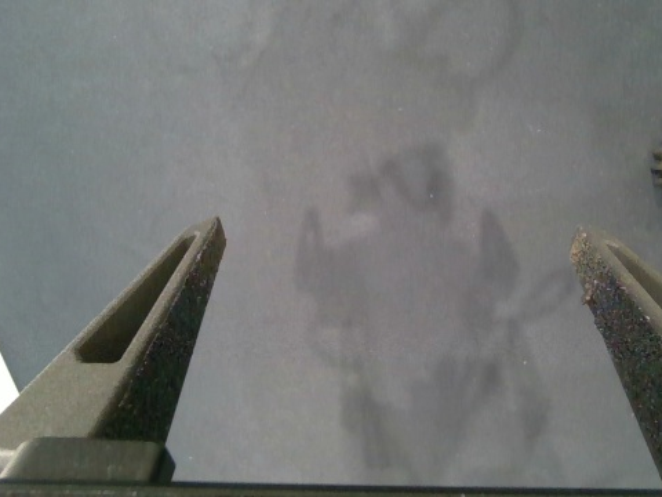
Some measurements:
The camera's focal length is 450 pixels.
distance from camera to point [305, 155]? 27.3 cm.
distance from camera to point [524, 436]? 28.8 cm.
distance from camera to point [8, 123]? 29.5 cm.
distance from camera to point [655, 32]? 22.9 cm.
distance from camera to point [288, 268]? 28.9 cm.
distance from camera to point [523, 468]? 29.2 cm.
Distance, point [148, 40] to point [523, 468]? 36.3 cm.
